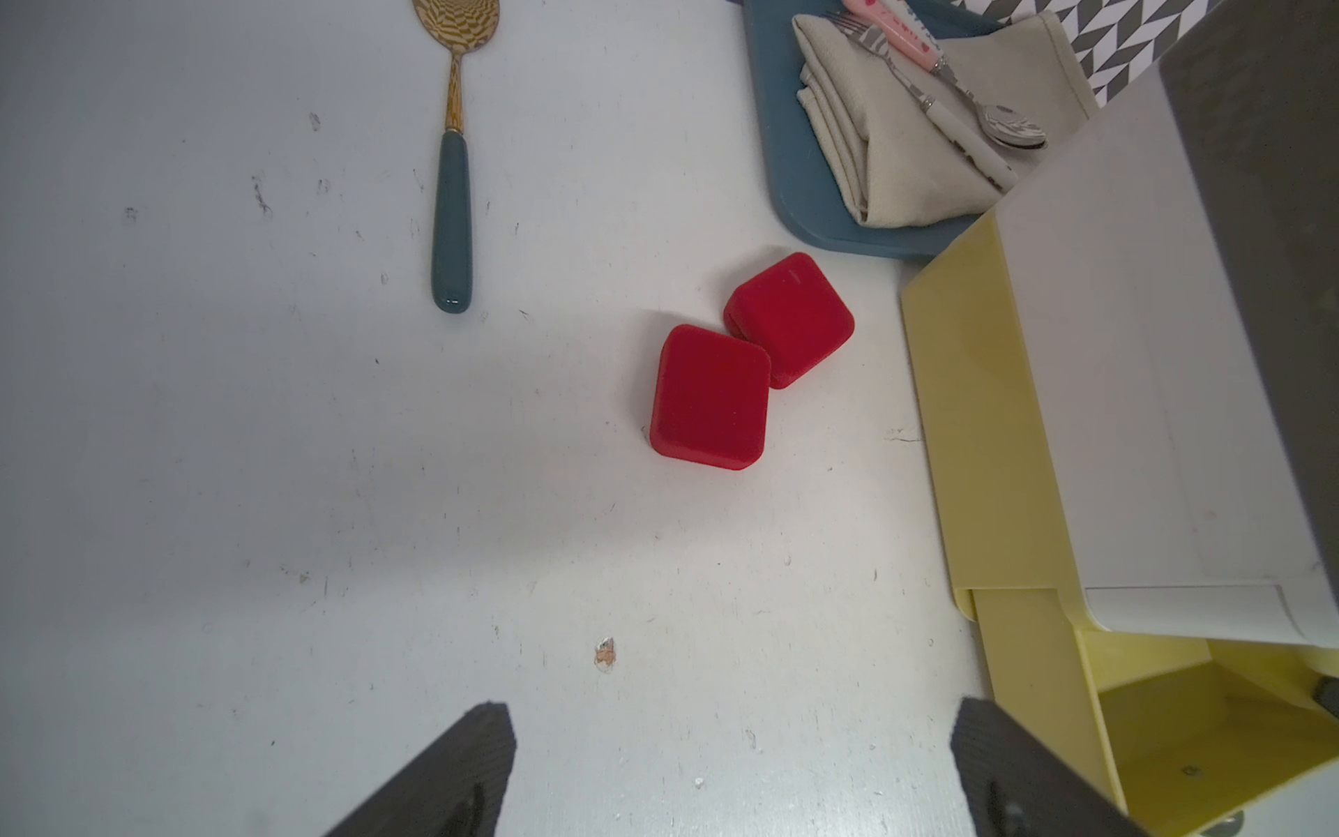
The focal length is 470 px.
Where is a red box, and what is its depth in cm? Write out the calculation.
Pixel: (788, 312)
Endpoints: (756, 276), (819, 361)
Size in the image = √((819 - 756)² + (361 - 276)²) = 106 px
Actual size ≈ 5.7 cm
Distance from the camera = focal length × actual size / size in the image = 470 × 5.7 / 106 = 25.3 cm
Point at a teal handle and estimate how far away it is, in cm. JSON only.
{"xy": [453, 254], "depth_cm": 21.9}
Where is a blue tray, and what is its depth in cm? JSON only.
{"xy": [806, 199], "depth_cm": 30.1}
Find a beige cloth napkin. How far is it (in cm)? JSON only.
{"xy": [904, 176], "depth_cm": 30.6}
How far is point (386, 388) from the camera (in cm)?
20.9
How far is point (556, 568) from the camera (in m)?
0.212
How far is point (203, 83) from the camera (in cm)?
21.6
